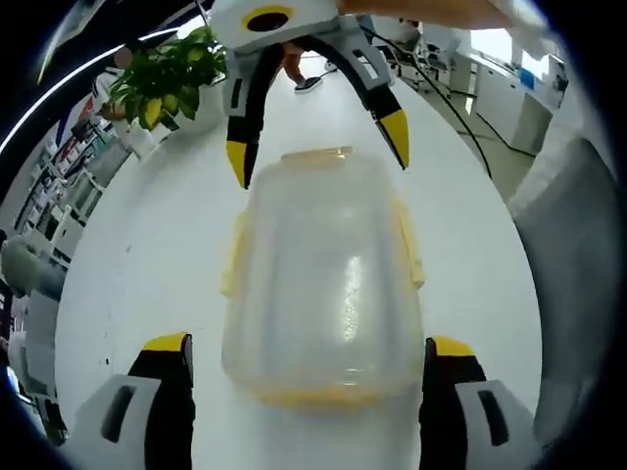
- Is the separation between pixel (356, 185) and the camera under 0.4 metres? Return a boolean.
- True
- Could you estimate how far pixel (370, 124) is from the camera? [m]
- ~0.30 metres.
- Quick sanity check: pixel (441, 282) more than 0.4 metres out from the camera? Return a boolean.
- False
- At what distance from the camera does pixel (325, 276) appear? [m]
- ~0.19 metres.
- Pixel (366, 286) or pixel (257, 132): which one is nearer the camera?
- Pixel (257, 132).
